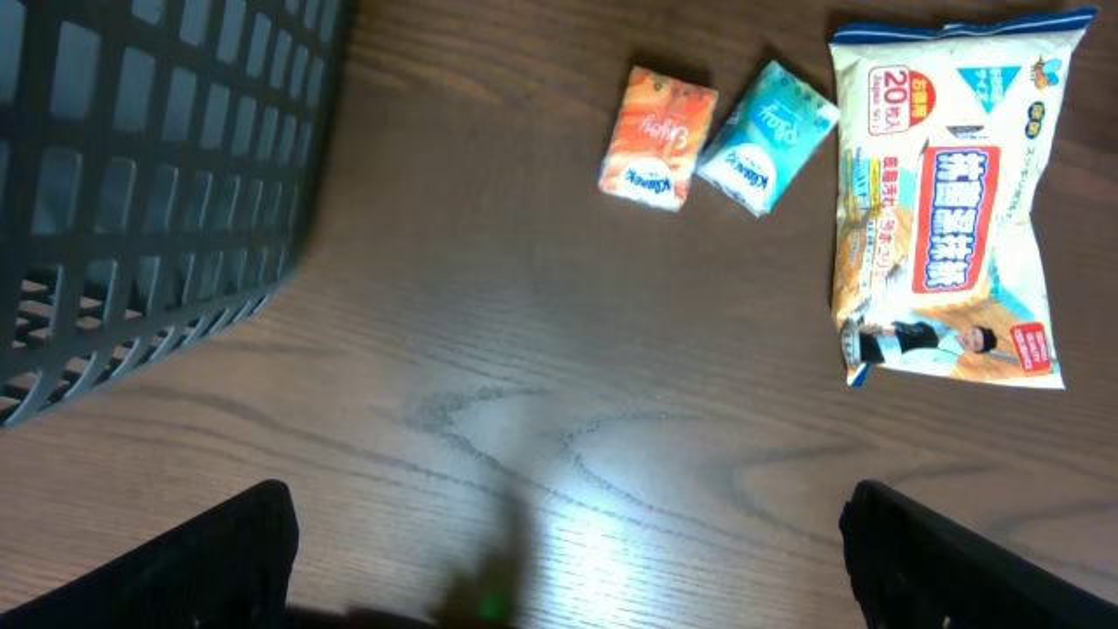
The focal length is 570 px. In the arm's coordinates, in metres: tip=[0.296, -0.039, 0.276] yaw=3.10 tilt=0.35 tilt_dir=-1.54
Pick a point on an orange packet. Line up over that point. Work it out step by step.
Orange packet: pixel (666, 112)
Spot straight below the gripper: (574, 320)
Gap right in the picture ≈ 0.053 m
Gap up in the picture ≈ 0.126 m
Picture right, in the arm's axes = (cos(yaw), sin(yaw)) = (cos(3.10), sin(3.10)) = (-0.999, 0.042)
Picture up, in the arm's axes = (-sin(yaw), cos(yaw)) = (-0.042, -0.999)
Move = gap right * picture right + gap up * picture up = 0.053 * (-0.999, 0.042) + 0.126 * (-0.042, -0.999) = (-0.058, -0.124) m
Target = tip + move = (0.296, -0.039) + (-0.058, -0.124) = (0.238, -0.163) m
Length of the move = sqrt((-0.058)^2 + (-0.124)^2) = 0.137 m
Lined up to begin with (within 0.02 m)? 0.137 >= 0.02, so no
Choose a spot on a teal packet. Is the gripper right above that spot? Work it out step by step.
Teal packet: pixel (781, 121)
Spot straight below the gripper: (574, 320)
Gap right in the picture ≈ 0.118 m
Gap up in the picture ≈ 0.121 m
Picture right, in the arm's axes = (cos(yaw), sin(yaw)) = (cos(3.10), sin(3.10)) = (-0.999, 0.042)
Picture up, in the arm's axes = (-sin(yaw), cos(yaw)) = (-0.042, -0.999)
Move = gap right * picture right + gap up * picture up = 0.118 * (-0.999, 0.042) + 0.121 * (-0.042, -0.999) = (-0.123, -0.116) m
Target = tip + move = (0.296, -0.039) + (-0.123, -0.116) = (0.173, -0.155) m
Length of the move = sqrt((-0.123)^2 + (-0.116)^2) = 0.169 m
Lined up (within 0.02 m)? 0.169 >= 0.02, so no
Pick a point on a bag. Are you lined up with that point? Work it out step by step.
Bag: pixel (952, 89)
Spot straight below the gripper: (574, 320)
Gap right in the picture ≈ 0.210 m
Gap up in the picture ≈ 0.138 m
Picture right, in the arm's axes = (cos(yaw), sin(yaw)) = (cos(3.10), sin(3.10)) = (-0.999, 0.042)
Picture up, in the arm's axes = (-sin(yaw), cos(yaw)) = (-0.042, -0.999)
Move = gap right * picture right + gap up * picture up = 0.210 * (-0.999, 0.042) + 0.138 * (-0.042, -0.999) = (-0.216, -0.129) m
Target = tip + move = (0.296, -0.039) + (-0.216, -0.129) = (0.080, -0.168) m
Length of the move = sqrt((-0.216)^2 + (-0.129)^2) = 0.252 m
Lined up (within 0.02 m)? 0.252 >= 0.02, so no
